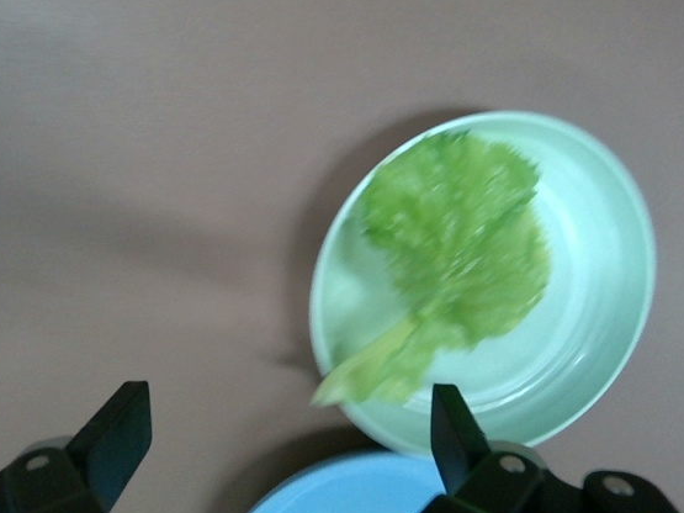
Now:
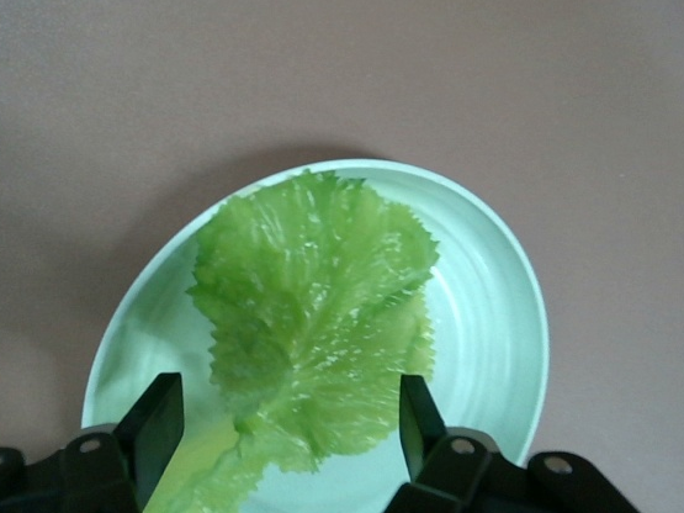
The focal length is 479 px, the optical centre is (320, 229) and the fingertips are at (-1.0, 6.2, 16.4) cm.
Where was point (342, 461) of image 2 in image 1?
[490, 342]
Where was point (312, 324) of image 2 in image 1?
[449, 244]
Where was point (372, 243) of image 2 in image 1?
[483, 177]
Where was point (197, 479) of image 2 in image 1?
[392, 358]
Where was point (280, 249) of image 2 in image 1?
[416, 196]
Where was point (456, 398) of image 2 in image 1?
[577, 286]
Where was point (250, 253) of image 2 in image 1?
[396, 202]
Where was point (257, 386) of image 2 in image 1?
[421, 289]
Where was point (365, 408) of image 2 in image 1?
[500, 301]
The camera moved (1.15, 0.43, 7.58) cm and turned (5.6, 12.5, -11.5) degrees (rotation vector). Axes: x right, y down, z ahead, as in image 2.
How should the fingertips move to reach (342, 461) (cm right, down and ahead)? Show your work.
Match in image 1: (490, 342)
Lens distortion: small
With the camera's turn undone = (490, 342) rotated by (-5.6, -12.5, 11.5) degrees = (353, 407)
Shift in y = 407 − 461 = -54 px
Pixels from centre = 407 − 229 = 178 px
Depth = (focal length × move down − pixels from centre × move ahead) ÷ shift = (479 × 0.43 − 178 × 7.58) ÷ (-54) = (205.97 − 1349.24) ÷ (-54) = -1143.27 ÷ (-54) = 21.2 cm
Right of the camera = (x − centre x) × depth ÷ focal length = (342 − 320) × 21.2 ÷ 479 = 1.0 cm
Down from the camera = (y − centre y) × depth ÷ focal length = (461 − 229) × 21.2 ÷ 479 = 10.3 cm
Offset = (right, down, depth) − fingertips = (1.0, 10.3, 21.2) − (-1.0, 6.2, 16.4) = (2.0, 4.1, 4.8) cm
Would the fingertips close on that exact spot? no
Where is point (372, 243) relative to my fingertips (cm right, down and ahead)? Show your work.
Match in image 1: (483, 177)
Lens distortion: small
With the camera's turn undone = (483, 177) rotated by (-5.6, -12.5, 11.5) degrees = (375, 247)
Shift in y = 247 − 243 = 4 px, too small to triangulate
Depth by eye ≈ 18.2 cm
Right of the camera = (x − centre x) × depth ÷ focal length = (372 − 320) × 18.2 ÷ 479 = 2.0 cm
Down from the camera = (y − centre y) × depth ÷ focal length = (243 − 229) × 18.2 ÷ 479 = 0.5 cm
Offset = (right, down, depth) − fingertips = (2.0, 0.5, 18.2) − (-1.0, 6.2, 16.4) = (3.0, -5.7, 1.8) cm
Would the fingertips close on that exact spot? no
